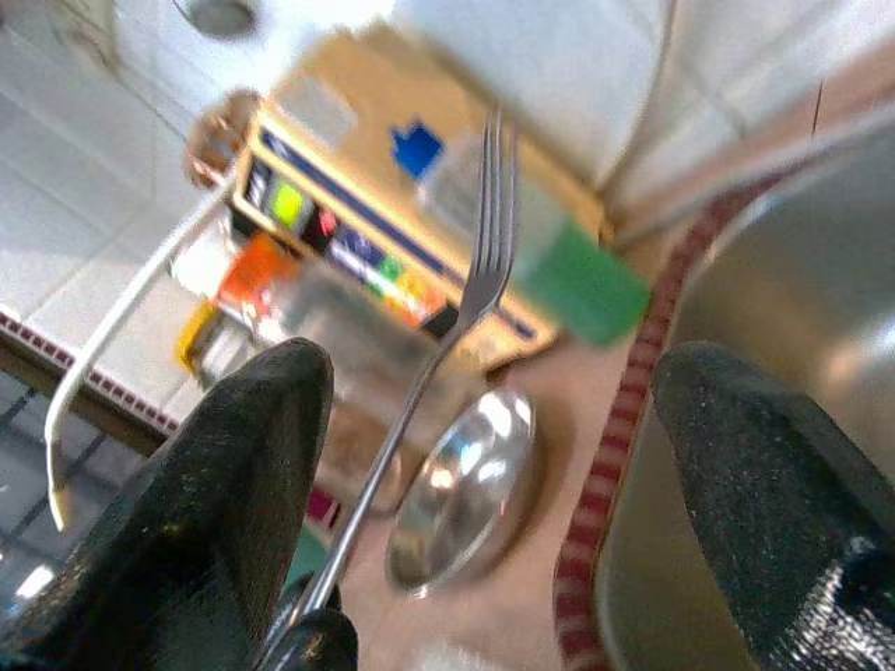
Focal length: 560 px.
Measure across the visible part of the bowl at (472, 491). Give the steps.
Real span ≈ 14.5 cm
Edge pixels: (411, 594), (528, 400)
Span in pixels = √((528 − 411)² + (594 − 400)²) = 227 px
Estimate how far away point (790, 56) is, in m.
0.37
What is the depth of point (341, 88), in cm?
39.6
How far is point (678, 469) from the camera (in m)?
0.09
